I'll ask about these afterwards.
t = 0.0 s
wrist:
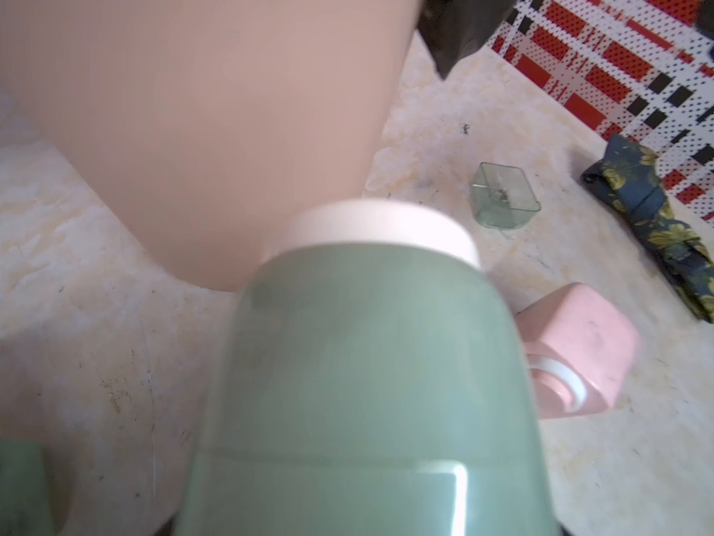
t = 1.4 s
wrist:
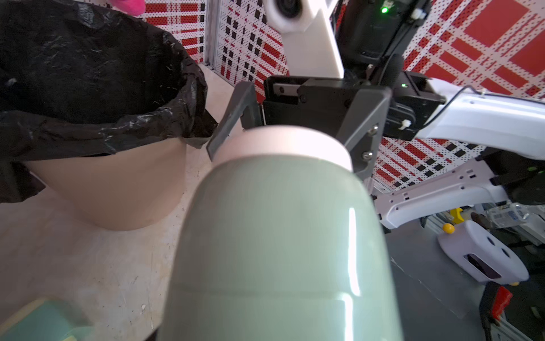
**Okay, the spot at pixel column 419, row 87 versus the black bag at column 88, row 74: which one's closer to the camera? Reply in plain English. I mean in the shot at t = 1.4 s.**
Of the spot at pixel column 419, row 87 and the black bag at column 88, row 74, nearest the camera position is the spot at pixel column 419, row 87.

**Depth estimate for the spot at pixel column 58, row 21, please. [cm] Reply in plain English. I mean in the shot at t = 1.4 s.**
The range from the camera to the spot at pixel column 58, row 21 is 25.9 centimeters.

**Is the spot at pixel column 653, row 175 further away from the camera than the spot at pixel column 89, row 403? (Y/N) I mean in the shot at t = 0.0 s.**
Y.

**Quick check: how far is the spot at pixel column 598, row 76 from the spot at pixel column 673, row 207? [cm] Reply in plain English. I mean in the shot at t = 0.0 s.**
The spot at pixel column 598, row 76 and the spot at pixel column 673, row 207 are 22.7 centimeters apart.

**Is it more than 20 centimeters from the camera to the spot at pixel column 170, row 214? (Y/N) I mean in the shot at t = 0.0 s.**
N.

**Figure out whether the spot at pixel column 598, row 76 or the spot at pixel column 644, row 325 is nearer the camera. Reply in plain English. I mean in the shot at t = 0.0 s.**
Between the spot at pixel column 644, row 325 and the spot at pixel column 598, row 76, the one more in the foreground is the spot at pixel column 644, row 325.

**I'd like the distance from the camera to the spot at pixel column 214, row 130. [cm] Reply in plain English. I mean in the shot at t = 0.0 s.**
From the lens, the spot at pixel column 214, row 130 is about 11.2 centimeters away.

